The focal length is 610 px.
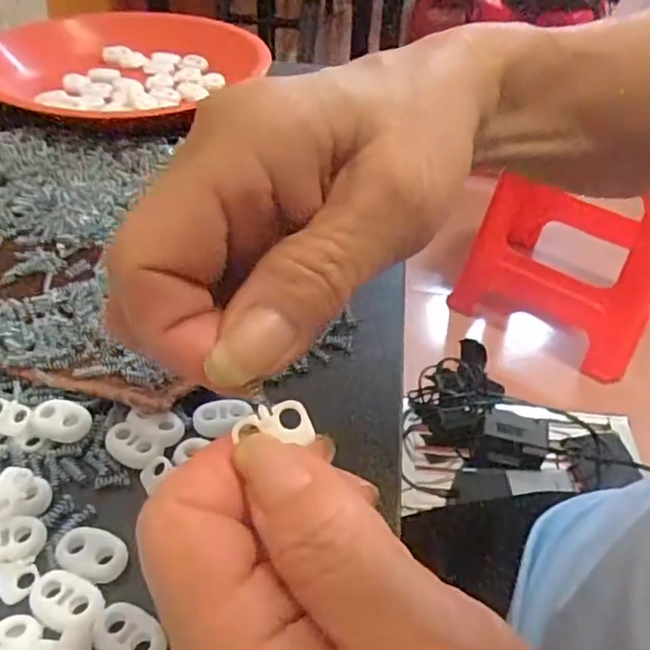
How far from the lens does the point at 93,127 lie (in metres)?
0.38

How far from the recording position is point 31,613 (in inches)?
6.91

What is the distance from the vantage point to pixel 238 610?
0.364ft

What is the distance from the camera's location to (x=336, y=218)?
0.478 feet

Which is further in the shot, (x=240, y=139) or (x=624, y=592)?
(x=624, y=592)

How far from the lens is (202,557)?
0.388ft

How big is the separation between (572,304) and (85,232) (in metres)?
1.14

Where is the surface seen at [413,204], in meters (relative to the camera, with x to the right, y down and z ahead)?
(0.021, -0.029, 0.147)

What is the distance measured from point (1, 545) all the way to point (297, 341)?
0.12 metres

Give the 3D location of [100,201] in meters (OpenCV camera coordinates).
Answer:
(-0.119, -0.066, 0.325)

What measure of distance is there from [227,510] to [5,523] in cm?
10.7

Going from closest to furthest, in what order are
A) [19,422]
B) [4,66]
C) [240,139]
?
1. [240,139]
2. [19,422]
3. [4,66]

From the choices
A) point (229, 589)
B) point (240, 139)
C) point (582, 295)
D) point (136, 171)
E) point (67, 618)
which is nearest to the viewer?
point (229, 589)

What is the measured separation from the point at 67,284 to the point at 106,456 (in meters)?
0.10

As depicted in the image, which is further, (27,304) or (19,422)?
(27,304)

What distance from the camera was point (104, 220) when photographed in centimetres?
31.3

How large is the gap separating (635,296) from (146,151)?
114.4 centimetres

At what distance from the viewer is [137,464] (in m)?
0.22

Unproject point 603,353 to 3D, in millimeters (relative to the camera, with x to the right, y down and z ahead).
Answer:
(594, 60, 1304)

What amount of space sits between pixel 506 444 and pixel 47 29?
60.2 cm

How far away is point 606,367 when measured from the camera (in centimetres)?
131.3

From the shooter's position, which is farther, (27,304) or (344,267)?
(27,304)

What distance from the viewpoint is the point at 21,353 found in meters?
0.24
